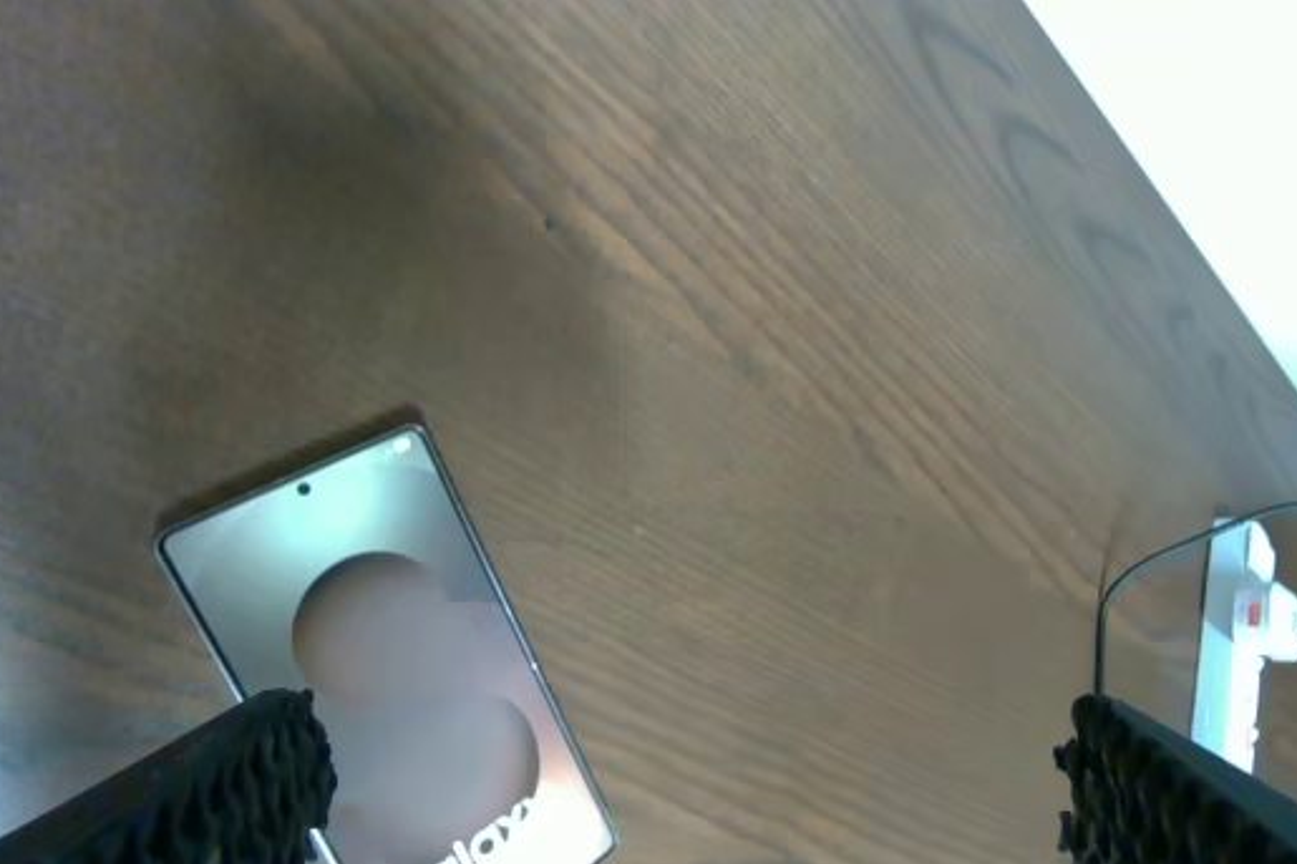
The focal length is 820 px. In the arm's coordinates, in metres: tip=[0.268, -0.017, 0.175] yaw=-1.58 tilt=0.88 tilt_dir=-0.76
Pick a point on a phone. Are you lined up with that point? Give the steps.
Phone: at (331, 573)
Spot straight below the gripper: (309, 634)
Gap right in the picture: about 0.005 m
Gap up in the picture: about 0.018 m
Picture right, in the arm's axes = (cos(yaw), sin(yaw)) = (cos(-1.58), sin(-1.58)) = (-0.009, -1.000)
Picture up, in the arm's axes = (-sin(yaw), cos(yaw)) = (1.000, -0.009)
Move = gap right * picture right + gap up * picture up = 0.005 * (-0.009, -1.000) + 0.018 * (1.000, -0.009) = (0.018, -0.005) m
Goal = tip + move = (0.268, -0.017) + (0.018, -0.005) = (0.286, -0.022) m
Length of the move = sqrt(0.018^2 + (-0.005)^2) = 0.019 m
Lined up (within 0.02 m)? 0.019 < 0.02, so yes
